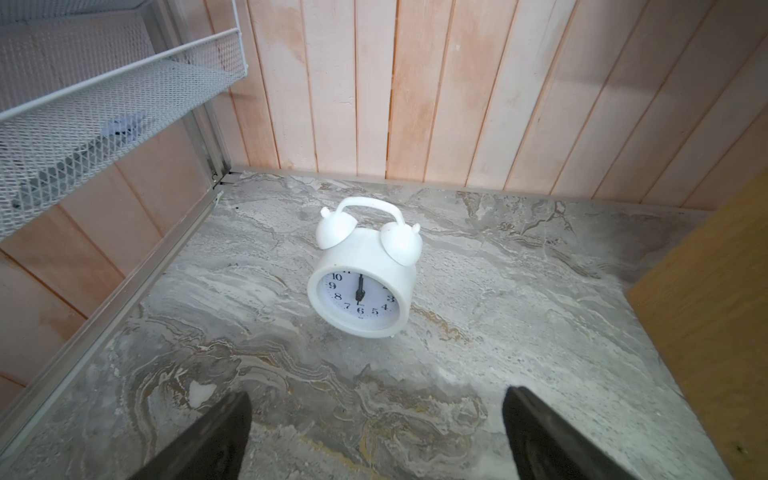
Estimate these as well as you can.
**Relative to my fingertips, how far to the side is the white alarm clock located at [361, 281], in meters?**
Maybe 0.013 m left.

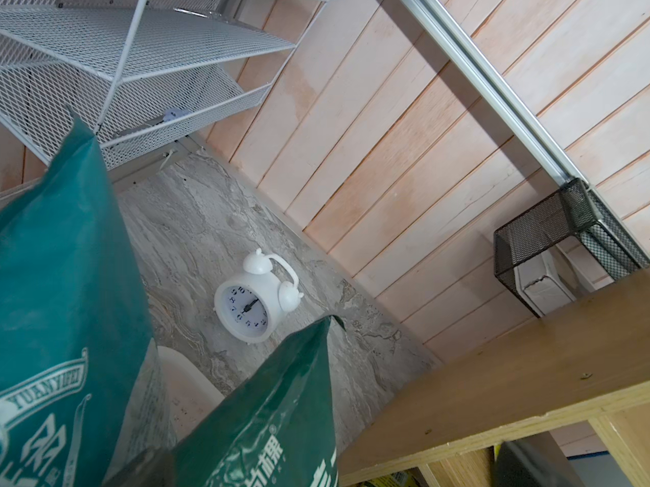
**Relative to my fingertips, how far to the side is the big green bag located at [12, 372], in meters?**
Maybe 0.098 m left.

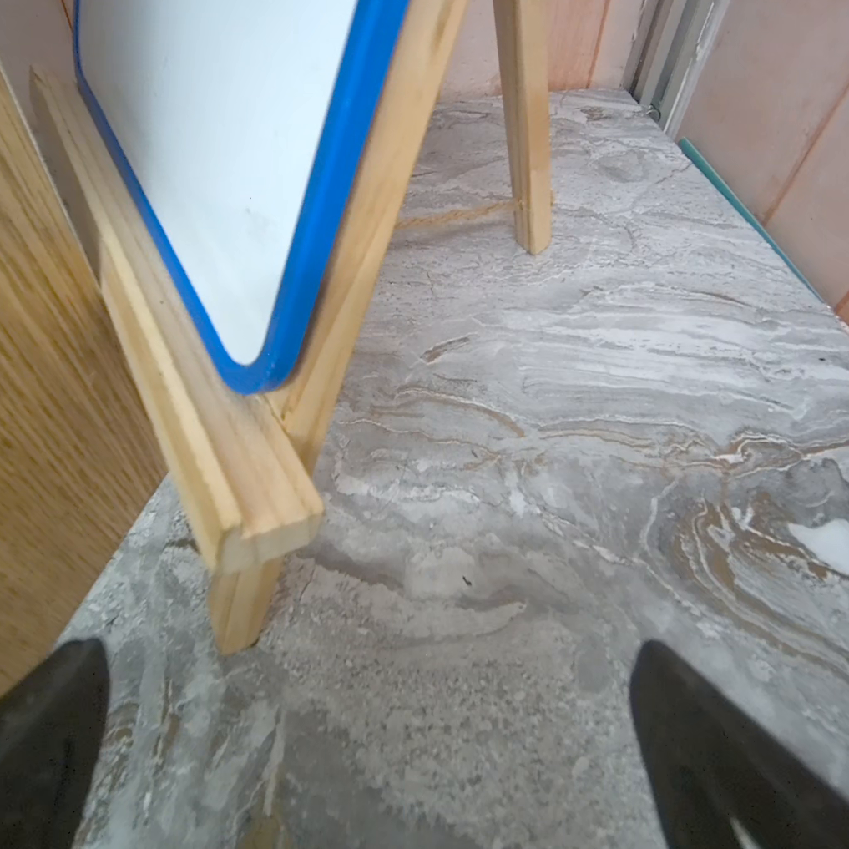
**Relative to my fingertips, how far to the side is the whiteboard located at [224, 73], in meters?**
Maybe 0.033 m left.

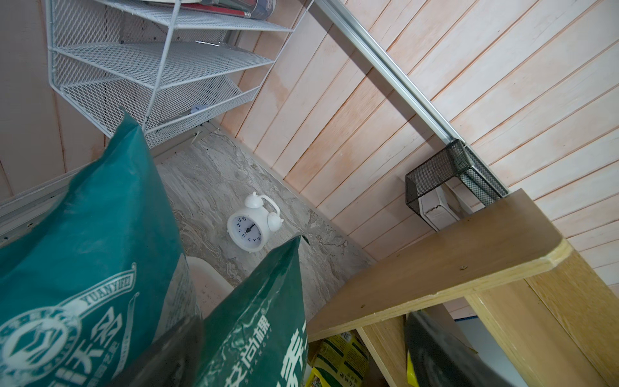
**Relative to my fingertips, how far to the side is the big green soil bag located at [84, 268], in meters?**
Maybe 0.108 m left.

